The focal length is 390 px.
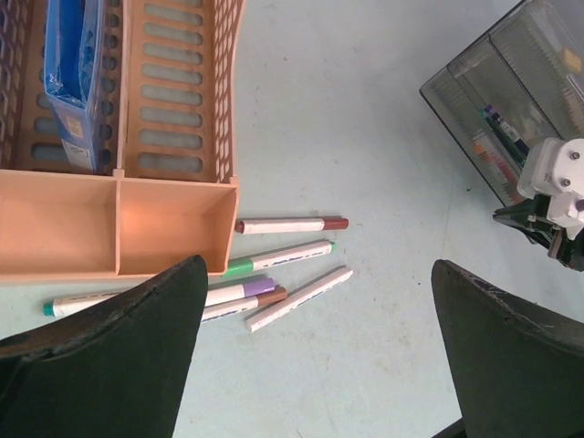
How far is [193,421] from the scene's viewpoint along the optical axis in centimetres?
33.6

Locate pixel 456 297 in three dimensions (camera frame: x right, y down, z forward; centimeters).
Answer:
(5.1, 2.4, 11.8)

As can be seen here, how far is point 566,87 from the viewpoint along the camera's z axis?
407 millimetres

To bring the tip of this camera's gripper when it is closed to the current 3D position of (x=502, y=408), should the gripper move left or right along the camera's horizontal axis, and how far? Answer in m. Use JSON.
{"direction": "right", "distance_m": 0.040}

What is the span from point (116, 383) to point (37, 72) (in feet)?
1.192

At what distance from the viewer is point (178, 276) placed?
12.5 cm

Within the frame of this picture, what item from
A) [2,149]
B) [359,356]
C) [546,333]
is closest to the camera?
[546,333]

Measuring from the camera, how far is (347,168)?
1.494 ft

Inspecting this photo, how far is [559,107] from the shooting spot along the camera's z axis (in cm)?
42.5

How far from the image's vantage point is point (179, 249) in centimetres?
36.5

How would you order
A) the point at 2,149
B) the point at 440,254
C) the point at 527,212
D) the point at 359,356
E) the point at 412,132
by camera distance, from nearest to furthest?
1. the point at 2,149
2. the point at 527,212
3. the point at 359,356
4. the point at 440,254
5. the point at 412,132

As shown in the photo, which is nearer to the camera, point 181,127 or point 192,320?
point 192,320

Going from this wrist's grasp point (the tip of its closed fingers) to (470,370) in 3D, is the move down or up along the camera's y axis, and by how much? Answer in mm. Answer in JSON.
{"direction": "down", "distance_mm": 25}

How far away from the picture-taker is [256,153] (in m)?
0.418

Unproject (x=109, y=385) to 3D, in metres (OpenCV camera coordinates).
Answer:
(-0.038, 0.035, 0.085)

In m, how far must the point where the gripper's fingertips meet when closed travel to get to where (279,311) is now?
0.238

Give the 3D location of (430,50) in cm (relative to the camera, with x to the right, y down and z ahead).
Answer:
(20.3, -24.7, 55.9)

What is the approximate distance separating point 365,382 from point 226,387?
0.468ft

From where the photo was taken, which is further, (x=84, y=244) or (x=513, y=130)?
(x=513, y=130)

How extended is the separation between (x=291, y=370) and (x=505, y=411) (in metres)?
0.310

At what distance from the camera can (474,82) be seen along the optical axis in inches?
19.06

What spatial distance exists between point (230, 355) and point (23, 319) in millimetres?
163

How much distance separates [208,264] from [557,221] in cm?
28.7

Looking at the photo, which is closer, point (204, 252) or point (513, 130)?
point (204, 252)

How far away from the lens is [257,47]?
452mm

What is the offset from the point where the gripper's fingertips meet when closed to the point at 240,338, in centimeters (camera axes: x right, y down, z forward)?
(-5.7, 9.2, 21.7)
